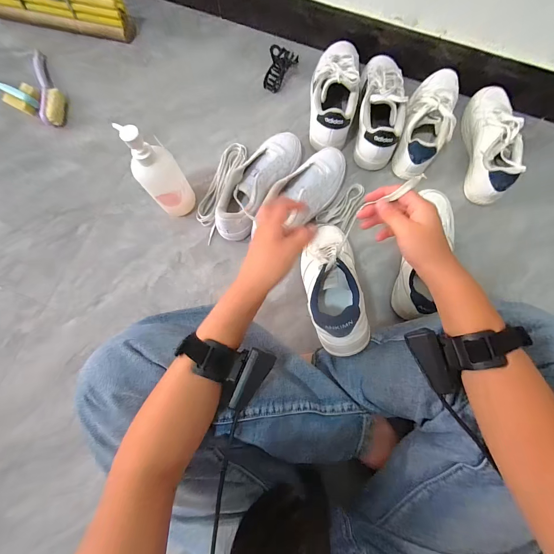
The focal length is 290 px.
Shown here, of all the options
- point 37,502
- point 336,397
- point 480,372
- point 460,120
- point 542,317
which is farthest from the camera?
point 460,120

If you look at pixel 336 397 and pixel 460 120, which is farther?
pixel 460 120

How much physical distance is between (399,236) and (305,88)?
52.7 centimetres

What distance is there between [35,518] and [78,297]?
378 mm

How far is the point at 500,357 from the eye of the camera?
28.2 cm

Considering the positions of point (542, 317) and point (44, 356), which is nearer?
point (542, 317)

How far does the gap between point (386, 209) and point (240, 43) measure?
0.646 metres

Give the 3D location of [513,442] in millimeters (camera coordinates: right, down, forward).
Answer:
(219, 154, 268)

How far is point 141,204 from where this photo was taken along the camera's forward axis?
63.2cm

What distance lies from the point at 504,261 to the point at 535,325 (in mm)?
326

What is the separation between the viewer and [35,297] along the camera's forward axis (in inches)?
22.78

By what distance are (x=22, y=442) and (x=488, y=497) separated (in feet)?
2.418

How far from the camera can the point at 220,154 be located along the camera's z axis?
0.642m

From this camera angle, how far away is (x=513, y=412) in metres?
0.273

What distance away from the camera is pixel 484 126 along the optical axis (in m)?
0.566

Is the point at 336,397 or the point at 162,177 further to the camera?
the point at 162,177

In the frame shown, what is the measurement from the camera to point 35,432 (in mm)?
536

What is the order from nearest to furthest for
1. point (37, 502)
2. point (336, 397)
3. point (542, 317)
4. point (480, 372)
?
point (480, 372) < point (542, 317) < point (336, 397) < point (37, 502)

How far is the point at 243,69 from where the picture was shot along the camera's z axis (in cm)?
68.8

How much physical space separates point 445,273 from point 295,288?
0.299 m

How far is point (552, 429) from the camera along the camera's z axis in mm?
254

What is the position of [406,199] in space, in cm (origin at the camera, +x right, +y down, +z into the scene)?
(15.1, -9.0, 33.7)

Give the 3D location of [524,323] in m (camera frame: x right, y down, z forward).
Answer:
(0.283, 0.053, 0.330)
